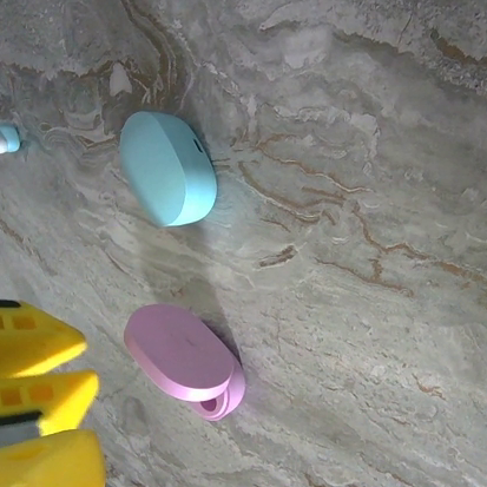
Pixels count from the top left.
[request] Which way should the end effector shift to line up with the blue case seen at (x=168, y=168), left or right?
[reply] Left
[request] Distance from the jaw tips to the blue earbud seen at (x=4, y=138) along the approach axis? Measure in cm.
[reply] About 27.7 cm
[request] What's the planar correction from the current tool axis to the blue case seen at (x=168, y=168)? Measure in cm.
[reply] 6.8 cm to the left / 2.5 cm up
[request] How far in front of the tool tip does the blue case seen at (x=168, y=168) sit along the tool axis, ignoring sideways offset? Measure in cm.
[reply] About 14.8 cm
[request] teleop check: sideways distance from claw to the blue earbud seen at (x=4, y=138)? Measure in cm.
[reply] 22.5 cm to the left
